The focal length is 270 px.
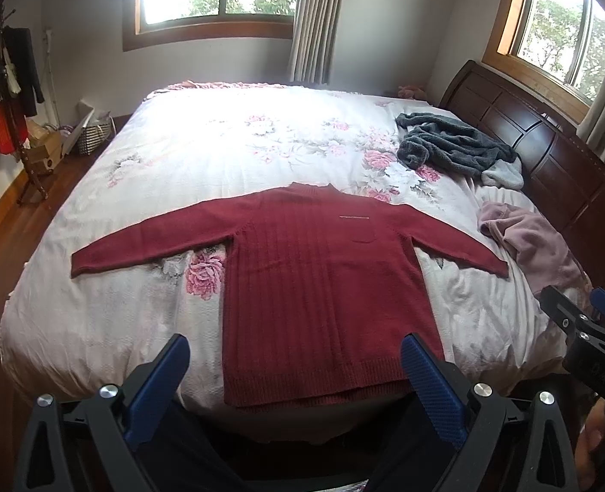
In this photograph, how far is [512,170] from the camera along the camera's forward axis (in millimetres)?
916

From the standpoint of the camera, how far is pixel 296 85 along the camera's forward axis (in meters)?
1.743

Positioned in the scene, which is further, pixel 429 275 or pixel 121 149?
pixel 121 149

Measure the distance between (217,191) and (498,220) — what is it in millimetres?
956

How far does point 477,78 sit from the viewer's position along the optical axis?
1.214 m

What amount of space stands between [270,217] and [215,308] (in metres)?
0.284

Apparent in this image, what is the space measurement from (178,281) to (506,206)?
111.0cm

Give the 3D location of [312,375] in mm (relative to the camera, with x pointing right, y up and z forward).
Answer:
(19, -231, 434)

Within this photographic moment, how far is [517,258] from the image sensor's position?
675 mm

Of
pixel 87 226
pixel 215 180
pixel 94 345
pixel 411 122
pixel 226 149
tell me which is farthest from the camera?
pixel 411 122

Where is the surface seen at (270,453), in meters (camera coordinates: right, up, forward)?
(-0.096, -0.641, 0.629)

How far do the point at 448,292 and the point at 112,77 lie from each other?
8.837ft

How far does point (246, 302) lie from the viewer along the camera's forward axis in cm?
50.6

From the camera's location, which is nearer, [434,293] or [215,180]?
[434,293]

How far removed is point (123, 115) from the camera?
5.799ft

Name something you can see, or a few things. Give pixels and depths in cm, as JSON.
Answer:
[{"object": "floral bedspread", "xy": [209, 147], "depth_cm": 91.2}]

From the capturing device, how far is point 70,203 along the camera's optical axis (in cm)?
62.2

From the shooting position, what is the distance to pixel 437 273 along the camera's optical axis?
629 millimetres
